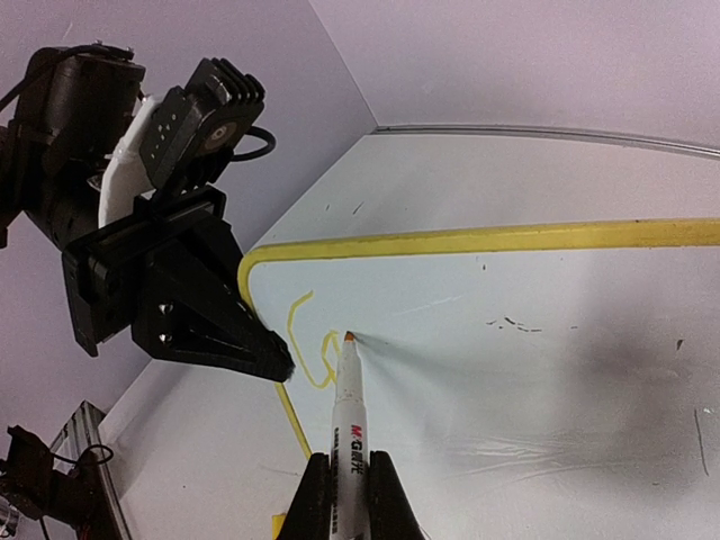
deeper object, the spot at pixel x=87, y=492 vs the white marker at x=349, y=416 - the spot at pixel x=87, y=492
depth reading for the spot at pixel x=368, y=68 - 25.8 inches
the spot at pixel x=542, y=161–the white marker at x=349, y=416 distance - 17.4 inches
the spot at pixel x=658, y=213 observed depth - 11.6 inches
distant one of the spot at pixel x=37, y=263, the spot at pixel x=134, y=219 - the spot at pixel x=37, y=263
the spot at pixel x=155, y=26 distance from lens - 17.8 inches
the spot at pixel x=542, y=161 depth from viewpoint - 17.0 inches
